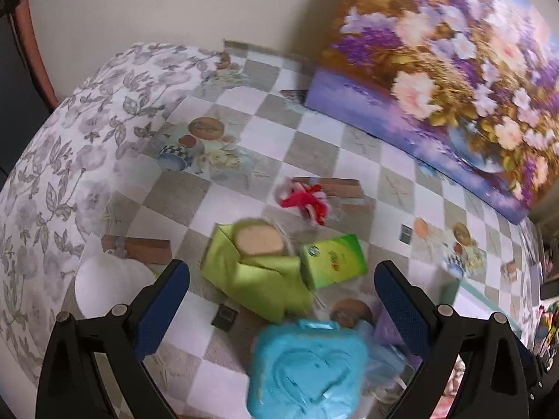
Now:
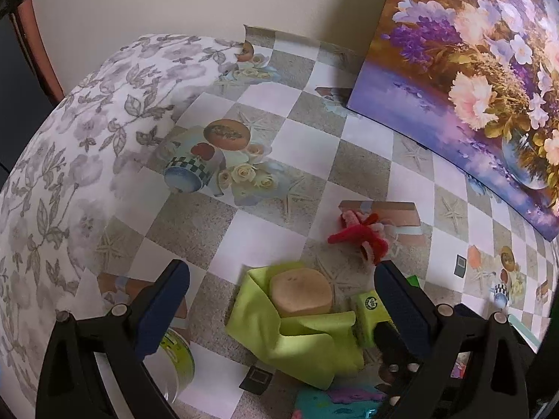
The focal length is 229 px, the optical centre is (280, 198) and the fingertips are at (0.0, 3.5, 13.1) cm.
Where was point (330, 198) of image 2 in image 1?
[284, 175]
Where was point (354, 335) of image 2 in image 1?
[302, 279]
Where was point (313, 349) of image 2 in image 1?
[266, 281]
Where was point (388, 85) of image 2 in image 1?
[339, 85]
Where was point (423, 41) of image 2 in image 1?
[367, 47]
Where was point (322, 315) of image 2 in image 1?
[273, 257]
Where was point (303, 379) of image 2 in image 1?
[261, 314]
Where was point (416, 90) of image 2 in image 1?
[362, 88]
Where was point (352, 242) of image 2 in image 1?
[299, 206]
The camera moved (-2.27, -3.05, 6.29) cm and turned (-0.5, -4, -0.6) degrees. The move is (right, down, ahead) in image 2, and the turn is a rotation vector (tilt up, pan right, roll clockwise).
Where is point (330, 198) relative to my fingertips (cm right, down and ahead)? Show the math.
In image 1: (284, 175)
Lens distortion: small
With the camera's turn undone = (284, 175) rotated by (0.5, 4, 0.6) degrees = (300, 173)
Disparity in x = 300 - 330 = -30 px
Pixels from centre = 300 - 280 = 20 px
Depth = (focal length * move right - pixels from centre * move ahead) / disparity = (229 * (-2.27) - 20 * 6.29) / (-30) = (-519.83 - 125.8) / (-30) = -645.63 / (-30) = 21.5 cm
Right of the camera = (x - centre x) * depth / focal length = (330 - 280) * 21.5 / 229 = 4.7 cm
Down from the camera = (y - centre y) * depth / focal length = (198 - 198) * 21.5 / 229 = 0.0 cm
From the fingertips = (right, down, depth) - fingertips = (4.7, 0.0, 21.5) - (0.0, 3.5, 13.1) = (4.7, -3.5, 8.4) cm
Would closing now pinch that exact spot? no
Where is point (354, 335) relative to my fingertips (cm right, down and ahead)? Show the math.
In image 1: (302, 279)
Lens distortion: too large to triangulate
Estimated depth ≈ 14.8 cm
Right of the camera ≈ 5.8 cm
Down from the camera ≈ 10.8 cm
From the fingertips = (right, down, depth) - fingertips = (5.8, 10.8, 14.8) - (0.0, 3.5, 13.1) = (5.8, 7.3, 1.7) cm
Would closing now pinch that exact spot? no
